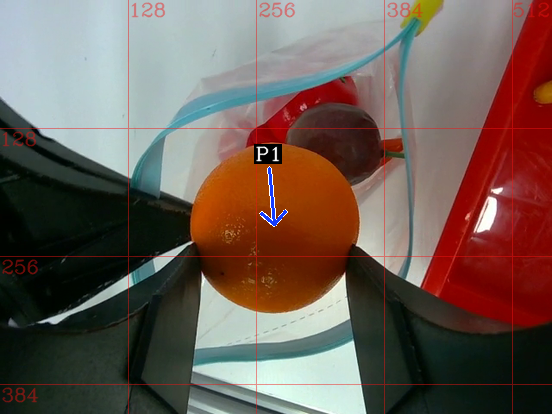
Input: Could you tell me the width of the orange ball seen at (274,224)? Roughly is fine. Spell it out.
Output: seven centimetres
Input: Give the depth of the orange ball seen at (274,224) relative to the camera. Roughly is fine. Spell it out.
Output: twelve centimetres
